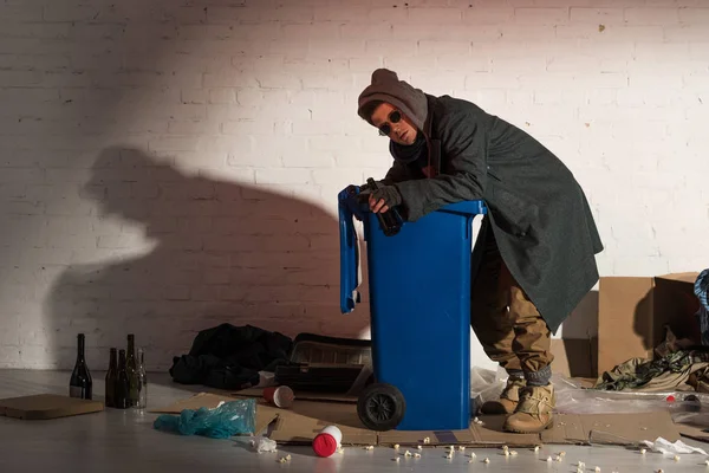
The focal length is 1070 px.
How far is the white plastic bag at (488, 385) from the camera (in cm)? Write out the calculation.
Edges: (478, 366), (478, 406)
True size ≈ 18.5 cm
Size in pixels = 406 - 366 = 40 px
Distance from the camera = focal length × true size / size in pixels = 1070 × 18.5 / 40 = 494.9 cm
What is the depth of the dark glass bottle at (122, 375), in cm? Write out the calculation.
Edges: (123, 349), (121, 408)
True size ≈ 25.3 cm
Size in pixels = √((123 - 121)² + (408 - 349)²) = 59 px
Distance from the camera = focal length × true size / size in pixels = 1070 × 25.3 / 59 = 458.8 cm
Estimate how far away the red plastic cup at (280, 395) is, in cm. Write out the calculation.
Edges: (263, 396), (295, 396)
True size ≈ 13.6 cm
Size in pixels = 295 - 263 = 32 px
Distance from the camera = focal length × true size / size in pixels = 1070 × 13.6 / 32 = 454.8 cm
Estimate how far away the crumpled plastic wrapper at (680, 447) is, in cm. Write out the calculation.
Edges: (642, 442), (708, 453)
True size ≈ 23.5 cm
Size in pixels = √((708 - 642)² + (453 - 442)²) = 67 px
Distance from the camera = focal length × true size / size in pixels = 1070 × 23.5 / 67 = 375.3 cm
